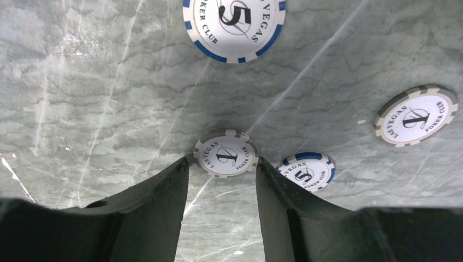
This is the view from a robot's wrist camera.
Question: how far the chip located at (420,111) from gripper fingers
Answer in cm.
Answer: 11.2 cm

